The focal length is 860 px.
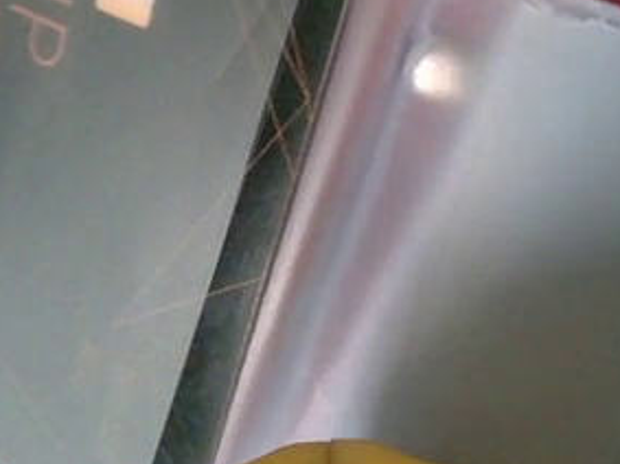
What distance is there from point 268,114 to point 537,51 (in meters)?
0.031

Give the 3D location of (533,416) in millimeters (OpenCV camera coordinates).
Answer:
(23, 19, 90)

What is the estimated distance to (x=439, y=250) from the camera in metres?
0.091

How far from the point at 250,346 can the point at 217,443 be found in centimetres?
1.5

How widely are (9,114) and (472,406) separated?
7.3cm

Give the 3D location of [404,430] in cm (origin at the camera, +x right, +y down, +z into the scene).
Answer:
(1.1, 2.2, 9.9)

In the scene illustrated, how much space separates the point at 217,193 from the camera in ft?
0.337

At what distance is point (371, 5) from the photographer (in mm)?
88

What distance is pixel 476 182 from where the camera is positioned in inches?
3.43

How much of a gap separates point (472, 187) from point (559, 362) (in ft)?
0.064

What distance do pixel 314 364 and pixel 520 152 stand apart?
0.036 meters

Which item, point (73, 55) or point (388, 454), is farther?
point (73, 55)

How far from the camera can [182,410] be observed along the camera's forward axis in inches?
4.49

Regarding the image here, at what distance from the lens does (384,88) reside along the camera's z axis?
0.295 feet

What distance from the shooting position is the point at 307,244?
9.8cm

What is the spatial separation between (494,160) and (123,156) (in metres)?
0.048

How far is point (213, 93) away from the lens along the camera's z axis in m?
0.100

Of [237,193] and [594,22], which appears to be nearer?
[594,22]

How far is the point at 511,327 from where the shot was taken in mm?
89

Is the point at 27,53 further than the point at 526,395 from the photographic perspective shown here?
Yes

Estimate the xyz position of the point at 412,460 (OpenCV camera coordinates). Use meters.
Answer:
(0.010, 0.022, 0.086)
